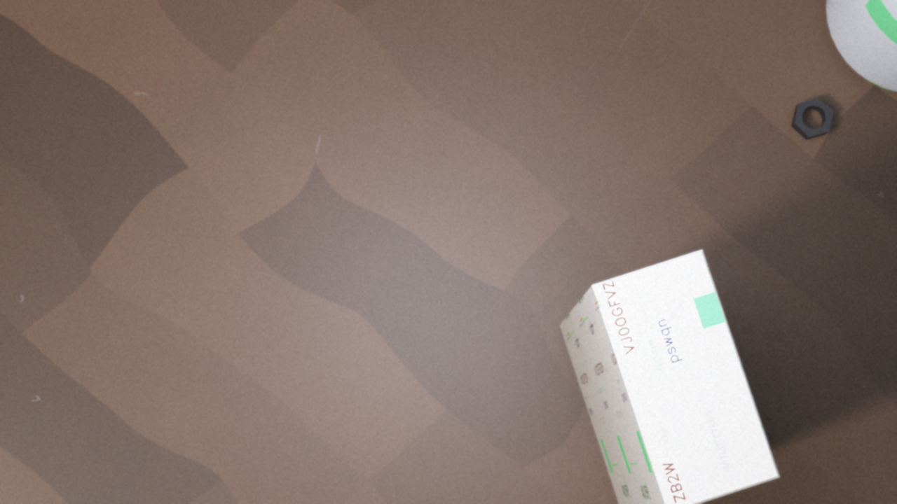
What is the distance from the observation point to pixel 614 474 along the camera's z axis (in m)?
0.860

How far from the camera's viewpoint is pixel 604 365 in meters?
0.756

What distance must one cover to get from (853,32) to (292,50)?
0.816ft

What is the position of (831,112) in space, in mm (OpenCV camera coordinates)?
(171, -62, 900)

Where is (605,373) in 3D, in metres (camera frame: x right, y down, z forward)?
(0.059, 0.046, 0.761)

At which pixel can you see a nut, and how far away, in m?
(816, 106), 0.901 m

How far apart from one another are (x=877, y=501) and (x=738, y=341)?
0.093 m

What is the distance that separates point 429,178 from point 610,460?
0.151m

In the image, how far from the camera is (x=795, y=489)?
0.889 m

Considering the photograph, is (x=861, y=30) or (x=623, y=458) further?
(x=861, y=30)

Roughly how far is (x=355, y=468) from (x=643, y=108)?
0.207m

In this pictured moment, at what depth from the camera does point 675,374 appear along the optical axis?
0.706 metres

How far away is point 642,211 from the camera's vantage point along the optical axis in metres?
0.903

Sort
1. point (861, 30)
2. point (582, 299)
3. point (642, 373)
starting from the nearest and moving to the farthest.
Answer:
point (642, 373)
point (582, 299)
point (861, 30)

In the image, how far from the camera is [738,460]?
70.2 centimetres

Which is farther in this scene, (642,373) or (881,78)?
(881,78)

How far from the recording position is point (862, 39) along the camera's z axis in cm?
86.6

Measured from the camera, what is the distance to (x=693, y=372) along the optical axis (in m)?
0.706
